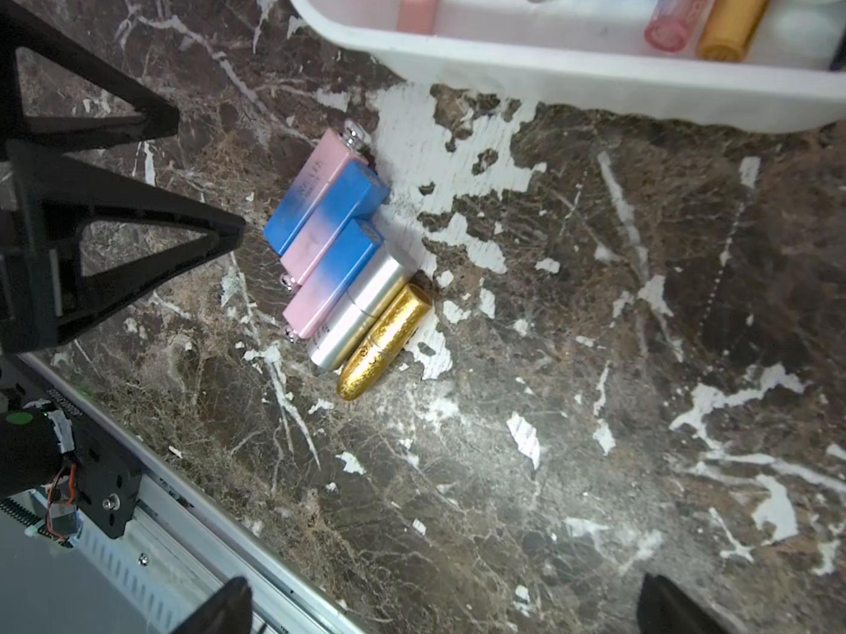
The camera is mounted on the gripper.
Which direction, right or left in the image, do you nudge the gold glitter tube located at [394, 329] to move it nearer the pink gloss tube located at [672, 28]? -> right
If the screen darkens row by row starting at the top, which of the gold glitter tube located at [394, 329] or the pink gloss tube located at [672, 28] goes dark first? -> the pink gloss tube
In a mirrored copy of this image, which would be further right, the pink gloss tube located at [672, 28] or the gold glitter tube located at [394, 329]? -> the gold glitter tube
